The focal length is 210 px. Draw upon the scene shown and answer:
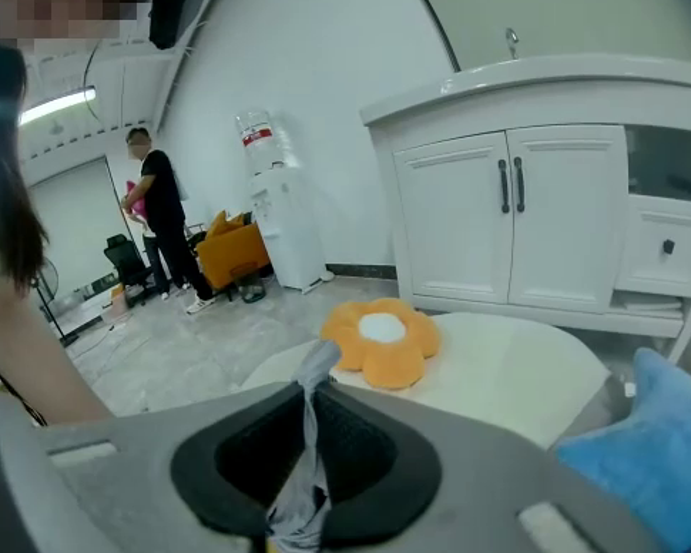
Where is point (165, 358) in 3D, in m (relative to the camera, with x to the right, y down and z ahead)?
(-1.062, 0.503, 0.977)

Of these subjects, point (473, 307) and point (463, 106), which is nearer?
point (463, 106)

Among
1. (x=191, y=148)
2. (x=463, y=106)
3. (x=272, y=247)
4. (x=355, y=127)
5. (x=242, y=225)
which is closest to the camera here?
(x=463, y=106)

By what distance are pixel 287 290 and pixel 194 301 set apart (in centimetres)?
106.3

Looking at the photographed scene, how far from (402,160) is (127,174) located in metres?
4.235

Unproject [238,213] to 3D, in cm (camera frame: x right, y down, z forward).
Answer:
(-108.9, -66.6, 199.9)

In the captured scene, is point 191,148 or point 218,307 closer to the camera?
point 218,307

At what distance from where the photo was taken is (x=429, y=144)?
1.633 feet

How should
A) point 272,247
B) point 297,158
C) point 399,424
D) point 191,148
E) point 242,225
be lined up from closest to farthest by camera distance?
point 399,424
point 297,158
point 272,247
point 242,225
point 191,148

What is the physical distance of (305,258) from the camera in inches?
58.33

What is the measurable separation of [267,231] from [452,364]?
135.5 centimetres

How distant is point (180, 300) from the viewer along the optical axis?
192.0cm

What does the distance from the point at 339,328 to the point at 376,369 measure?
0.440ft

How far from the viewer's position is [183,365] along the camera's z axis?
35.57 inches

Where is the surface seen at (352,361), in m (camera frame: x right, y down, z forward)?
(0.018, 0.183, 0.450)

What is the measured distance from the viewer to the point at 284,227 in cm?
133.1

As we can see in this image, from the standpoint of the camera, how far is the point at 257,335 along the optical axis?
108.1cm

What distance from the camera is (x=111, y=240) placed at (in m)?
1.826

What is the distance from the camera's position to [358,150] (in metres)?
1.072

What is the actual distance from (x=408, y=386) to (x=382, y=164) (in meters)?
0.581

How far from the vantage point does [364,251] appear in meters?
1.379

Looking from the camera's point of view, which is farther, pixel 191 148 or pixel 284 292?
pixel 191 148

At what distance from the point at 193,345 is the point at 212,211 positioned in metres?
1.938
